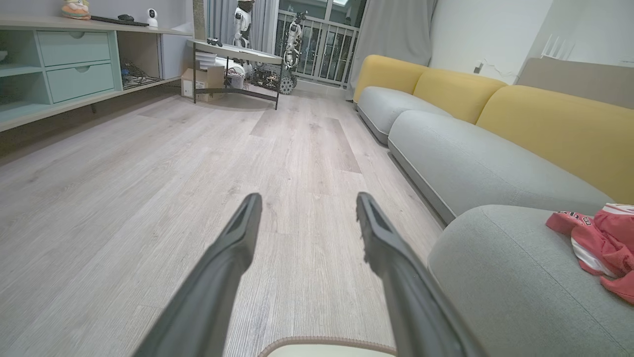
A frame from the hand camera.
### I want the depth gap: how far behind pixel column 585, row 200 is the small dark-framed table located at column 232, row 54?
1) 0.60 m
2) 1.10 m
2

### I want the depth gap: how far behind pixel column 579, row 228 is pixel column 424, row 24?
1) 3.78 m
2) 7.60 m
3) 5.36 m
4) 2.67 m
4

### I want the depth gap: how far behind pixel column 518, row 32 is pixel column 322, row 54?
1) 0.87 m
2) 1.72 m
2

